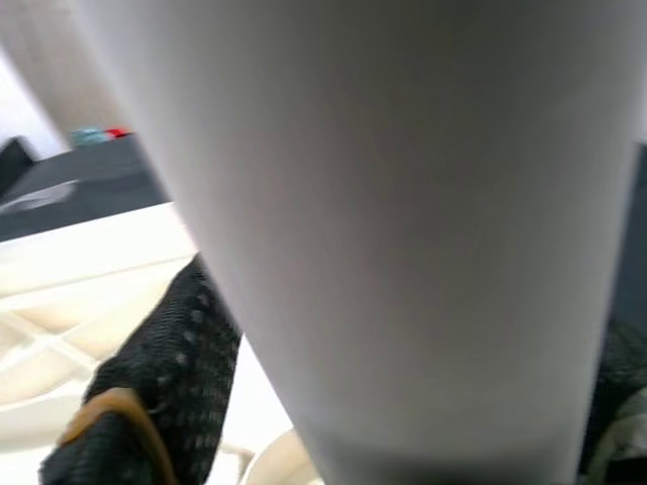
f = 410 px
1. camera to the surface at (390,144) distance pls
approx. 1.7 in
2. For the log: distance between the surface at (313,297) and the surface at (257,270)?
approx. 0.3 in
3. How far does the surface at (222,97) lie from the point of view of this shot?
approx. 1.7 in
